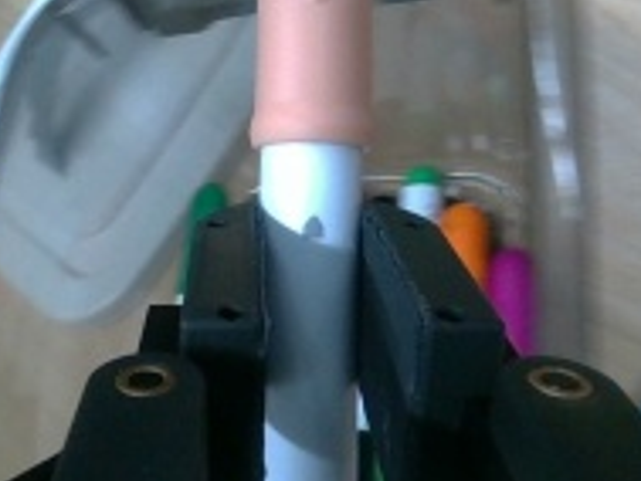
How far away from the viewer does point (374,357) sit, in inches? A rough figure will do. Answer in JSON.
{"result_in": 4}

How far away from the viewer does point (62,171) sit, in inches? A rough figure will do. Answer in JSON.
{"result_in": 14}

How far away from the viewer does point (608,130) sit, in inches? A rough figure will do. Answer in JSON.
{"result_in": 11}

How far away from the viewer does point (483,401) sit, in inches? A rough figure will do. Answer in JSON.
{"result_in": 3}

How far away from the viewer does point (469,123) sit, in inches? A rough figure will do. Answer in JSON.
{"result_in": 12}

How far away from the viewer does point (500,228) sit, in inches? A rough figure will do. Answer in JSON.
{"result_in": 11}

